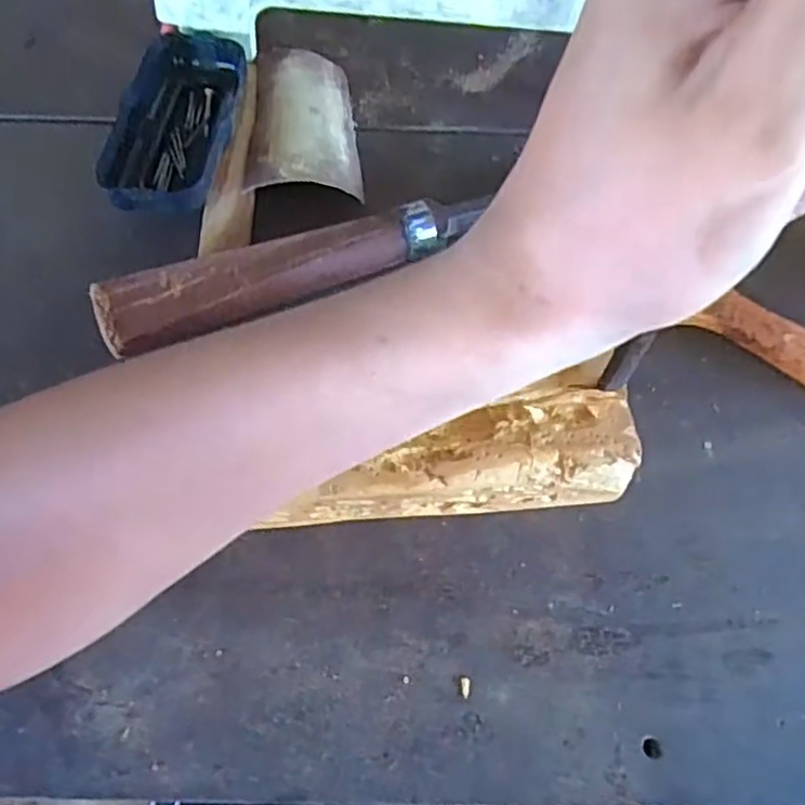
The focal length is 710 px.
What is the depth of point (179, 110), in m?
0.354
